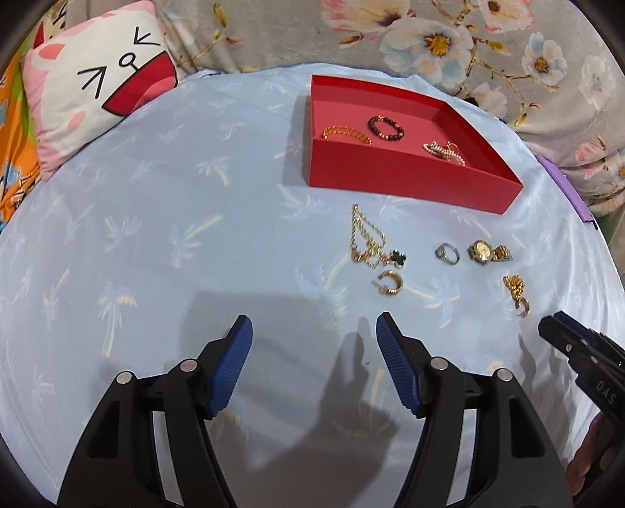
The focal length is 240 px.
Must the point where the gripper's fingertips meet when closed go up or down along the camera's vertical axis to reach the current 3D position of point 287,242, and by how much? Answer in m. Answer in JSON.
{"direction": "up", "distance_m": 0.043}

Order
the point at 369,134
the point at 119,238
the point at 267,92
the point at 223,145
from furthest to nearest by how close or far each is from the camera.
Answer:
the point at 267,92, the point at 369,134, the point at 223,145, the point at 119,238

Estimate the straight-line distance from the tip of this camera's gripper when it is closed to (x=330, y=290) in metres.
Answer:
0.026

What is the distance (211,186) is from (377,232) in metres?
0.150

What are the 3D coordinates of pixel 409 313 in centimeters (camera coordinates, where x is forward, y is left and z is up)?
(14.6, -6.4, -3.9)

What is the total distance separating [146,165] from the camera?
0.707 feet

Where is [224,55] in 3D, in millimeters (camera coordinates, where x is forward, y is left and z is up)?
(388, 206, 460)

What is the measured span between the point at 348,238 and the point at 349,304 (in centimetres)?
5.4

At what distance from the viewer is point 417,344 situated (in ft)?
0.284

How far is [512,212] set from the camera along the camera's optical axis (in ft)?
0.764

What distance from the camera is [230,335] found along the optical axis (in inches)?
3.76

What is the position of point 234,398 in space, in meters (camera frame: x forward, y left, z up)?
(0.107, 0.042, -0.077)

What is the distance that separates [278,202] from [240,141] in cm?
11.8

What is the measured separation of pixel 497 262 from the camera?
18.1 cm

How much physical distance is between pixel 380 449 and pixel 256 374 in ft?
0.269

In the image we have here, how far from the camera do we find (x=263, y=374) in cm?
11.7

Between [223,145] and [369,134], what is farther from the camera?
[369,134]

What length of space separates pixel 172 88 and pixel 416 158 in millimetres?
488

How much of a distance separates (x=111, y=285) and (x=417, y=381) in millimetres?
197

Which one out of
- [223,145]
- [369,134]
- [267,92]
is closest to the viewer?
[223,145]

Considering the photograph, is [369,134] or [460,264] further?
[369,134]

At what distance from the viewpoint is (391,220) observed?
0.194 m

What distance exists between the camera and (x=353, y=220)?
0.188 m

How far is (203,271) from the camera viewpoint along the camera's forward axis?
149mm

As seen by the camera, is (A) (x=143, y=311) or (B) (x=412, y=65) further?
(B) (x=412, y=65)

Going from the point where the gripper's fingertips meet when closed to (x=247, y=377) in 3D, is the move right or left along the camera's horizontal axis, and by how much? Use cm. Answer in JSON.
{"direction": "left", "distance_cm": 3.5}

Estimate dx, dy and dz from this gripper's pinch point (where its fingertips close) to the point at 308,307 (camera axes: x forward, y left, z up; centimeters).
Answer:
(1.2, 0.2, 0.2)
